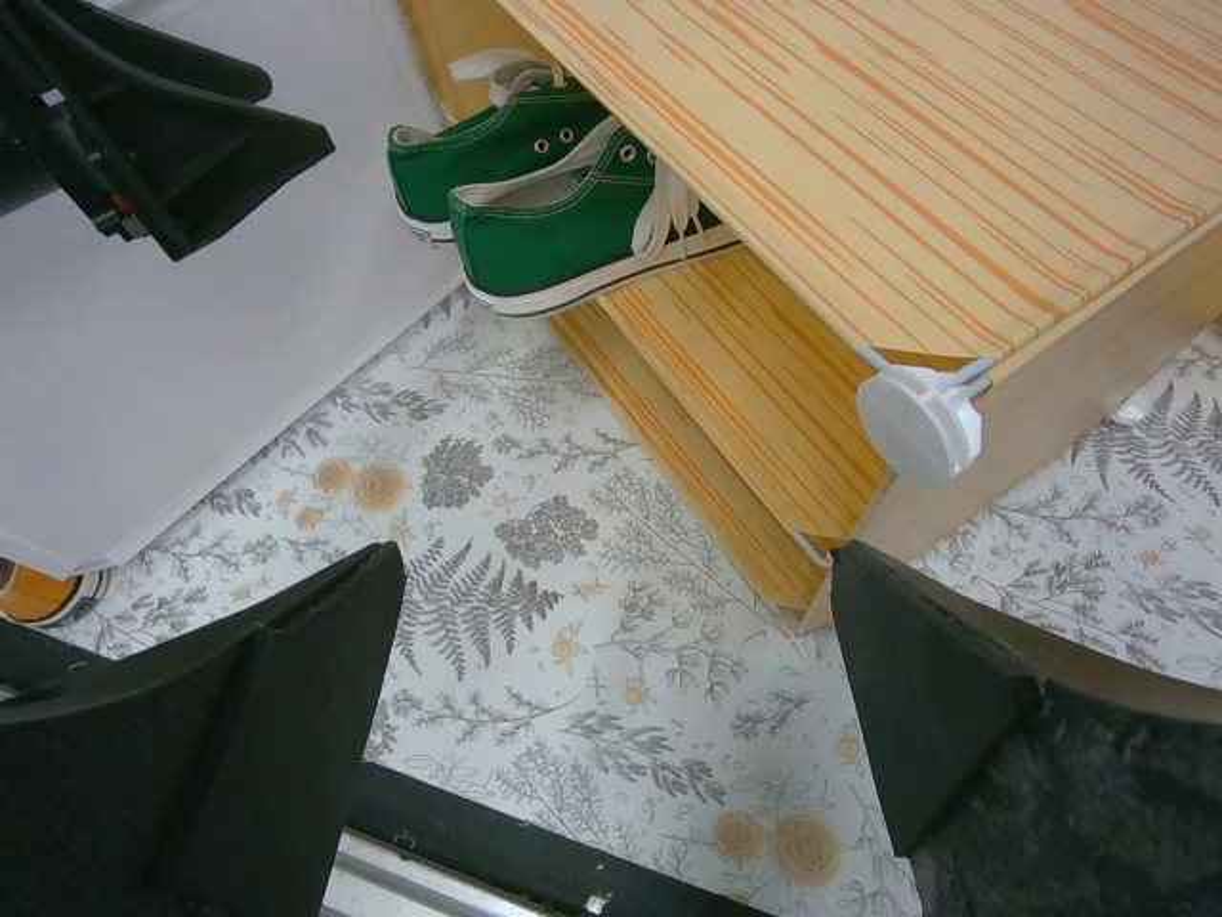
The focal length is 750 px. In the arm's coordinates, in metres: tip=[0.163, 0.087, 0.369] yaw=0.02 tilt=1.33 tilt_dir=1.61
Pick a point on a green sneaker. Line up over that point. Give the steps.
Green sneaker: pixel (554, 237)
Where the gripper would land: (672, 748)
Error right in the image ≈ -0.050 m
Error up in the image ≈ 0.244 m
Image right, in the arm's axes = (cos(yaw), sin(yaw)) = (cos(0.02), sin(0.02)) = (1.000, 0.020)
Image up, in the arm's axes = (-sin(yaw), cos(yaw)) = (-0.020, 1.000)
Move = error right · image right + error up · image up = -0.050 · (1.000, 0.020) + 0.244 · (-0.020, 1.000) = (-0.055, 0.243) m
Goal = tip + move = (0.163, 0.087) + (-0.055, 0.243) = (0.108, 0.330) m
Distance to move = √((-0.055)² + 0.243²) = 0.249 m
Lined up before the move (within 0.02 m)? 0.249 ≥ 0.02, so no
